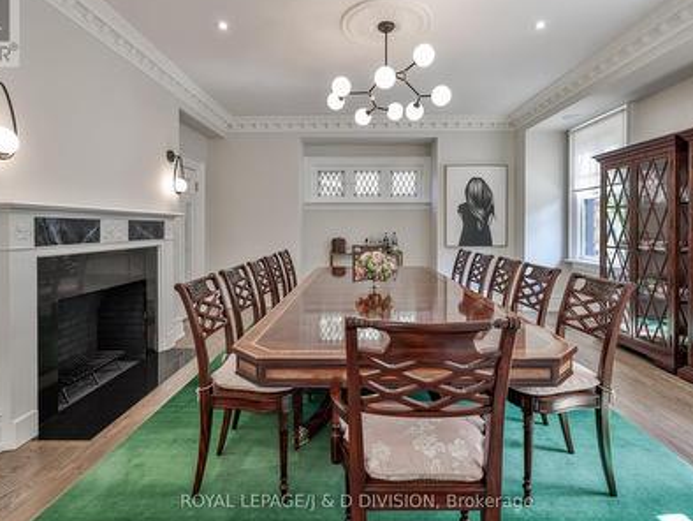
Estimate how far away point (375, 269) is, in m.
2.551
